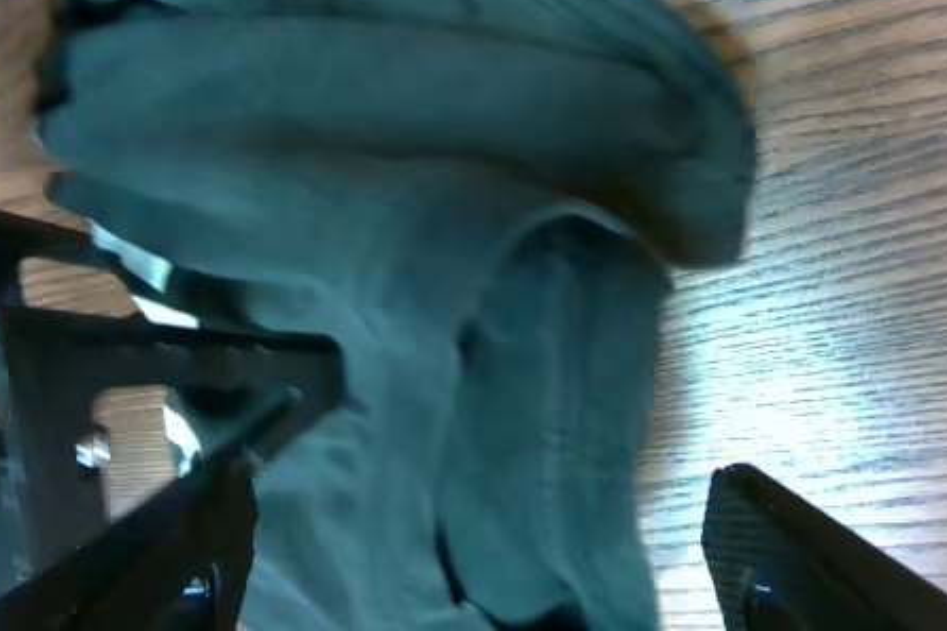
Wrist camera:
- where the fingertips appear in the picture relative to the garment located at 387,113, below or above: below
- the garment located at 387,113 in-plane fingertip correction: 2.6 centimetres left and 2.5 centimetres up
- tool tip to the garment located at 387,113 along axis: 11.6 centimetres
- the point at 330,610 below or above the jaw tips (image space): below
